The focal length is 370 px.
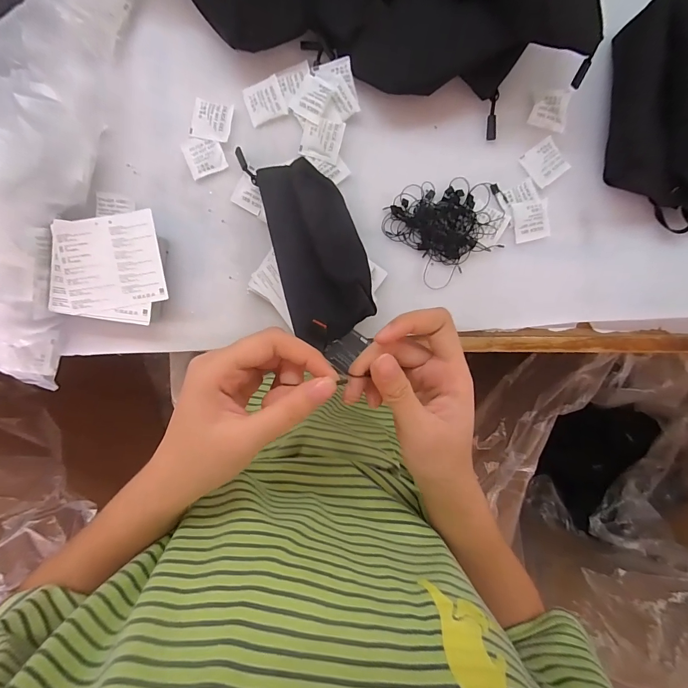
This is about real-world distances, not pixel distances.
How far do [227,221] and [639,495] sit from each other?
3.549 feet

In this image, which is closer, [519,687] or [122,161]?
[519,687]

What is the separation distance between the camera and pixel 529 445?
593 millimetres

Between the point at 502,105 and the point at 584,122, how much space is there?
0.088 meters

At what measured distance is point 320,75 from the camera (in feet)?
1.211

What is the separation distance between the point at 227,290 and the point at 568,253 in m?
0.374

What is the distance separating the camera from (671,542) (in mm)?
825

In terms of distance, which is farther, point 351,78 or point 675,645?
point 675,645

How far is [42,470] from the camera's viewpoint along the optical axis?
0.688 m

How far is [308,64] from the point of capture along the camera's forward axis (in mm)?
371

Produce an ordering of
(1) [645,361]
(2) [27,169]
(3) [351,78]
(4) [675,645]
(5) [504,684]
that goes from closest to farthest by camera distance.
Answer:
1. (5) [504,684]
2. (2) [27,169]
3. (3) [351,78]
4. (1) [645,361]
5. (4) [675,645]

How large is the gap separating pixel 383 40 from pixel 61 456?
875 millimetres

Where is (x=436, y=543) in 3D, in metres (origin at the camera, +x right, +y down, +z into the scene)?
(0.069, 0.150, 0.275)

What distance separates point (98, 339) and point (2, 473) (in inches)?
17.72

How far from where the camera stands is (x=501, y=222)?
0.388m

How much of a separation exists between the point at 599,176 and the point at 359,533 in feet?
1.389

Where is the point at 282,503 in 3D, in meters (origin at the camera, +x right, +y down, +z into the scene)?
(-0.046, 0.118, 0.271)

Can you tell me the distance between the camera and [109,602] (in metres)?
0.213

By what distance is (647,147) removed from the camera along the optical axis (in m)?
0.363

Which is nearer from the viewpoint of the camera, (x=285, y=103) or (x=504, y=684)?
(x=504, y=684)

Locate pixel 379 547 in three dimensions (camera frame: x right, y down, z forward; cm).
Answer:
(2.5, 14.5, 26.1)

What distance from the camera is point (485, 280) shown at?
399 millimetres

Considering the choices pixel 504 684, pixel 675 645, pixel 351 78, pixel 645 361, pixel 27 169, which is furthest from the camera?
pixel 675 645
